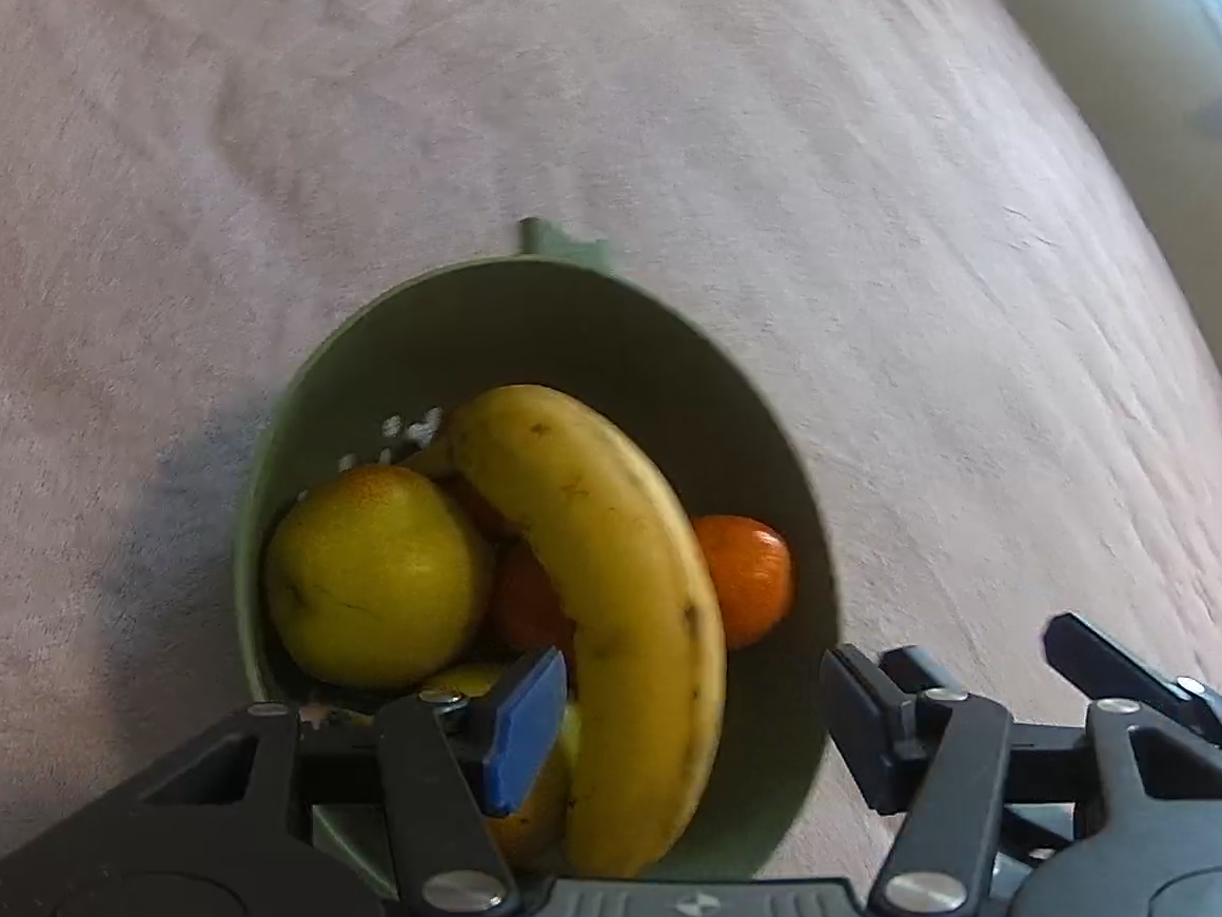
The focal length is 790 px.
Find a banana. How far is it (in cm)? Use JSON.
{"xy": [589, 502], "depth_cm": 19.6}
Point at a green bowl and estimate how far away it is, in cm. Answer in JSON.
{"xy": [460, 331], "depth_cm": 21.2}
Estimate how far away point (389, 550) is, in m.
0.19
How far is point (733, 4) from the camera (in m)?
0.51
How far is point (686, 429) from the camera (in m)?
0.27
